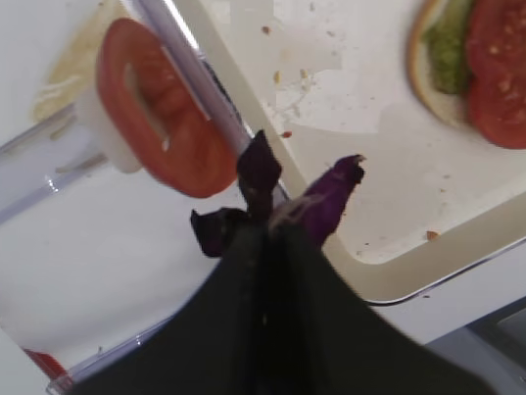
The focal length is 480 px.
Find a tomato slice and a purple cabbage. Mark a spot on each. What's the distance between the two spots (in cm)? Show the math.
Tomato slice: pixel (177, 145), depth: about 21.5 cm
Purple cabbage: pixel (317, 211), depth: about 12.6 cm
Gap across the image: about 5.7 cm
Depth gap = 21.5 - 12.6 = 8.9 cm
Straight-line distance = sqrt(gap across the image^2 + depth gap^2) = sqrt(5.7^2 + 8.9^2) = 10.6 cm
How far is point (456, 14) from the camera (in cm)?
21.1
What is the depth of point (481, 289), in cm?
29.1
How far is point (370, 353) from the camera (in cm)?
6.5
